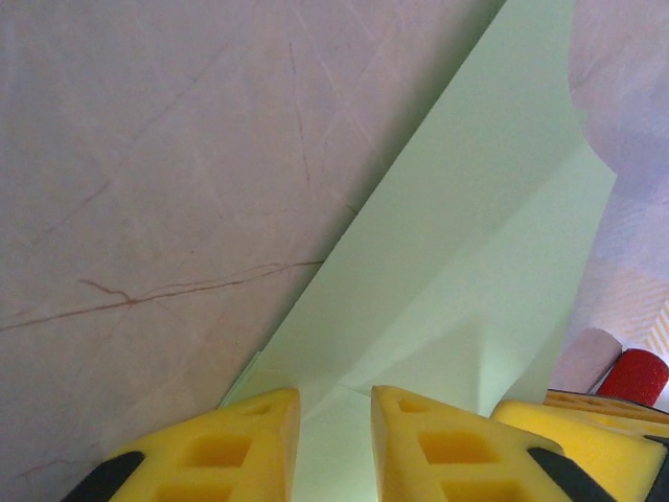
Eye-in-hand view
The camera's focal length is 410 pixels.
Q1. So which is further, the spot at pixel (473, 47) or the spot at pixel (223, 232)?
A1. the spot at pixel (473, 47)

Q2. Depth reading at the spot at pixel (386, 449), in cm? No need to be exact.
A2. approx. 7 centimetres

Q3. Please verify whether the lens is less than 10 centimetres from the spot at pixel (354, 105). Answer yes or no.
A3. yes

Q4. I want to know how far the spot at pixel (316, 27) is from the camera. Use cm. No need to be exact.
A4. approx. 6 centimetres

Q5. Range to the spot at pixel (130, 433), in cm? No need to be exact.
A5. approx. 7 centimetres

Q6. What's the depth to the spot at pixel (595, 426), in cm? No need to be exact.
A6. approx. 11 centimetres

Q7. How far apart are the spot at pixel (130, 433) and the spot at pixel (223, 232) in real space, point to point, in cm? No need to be exact.
A7. approx. 4 centimetres

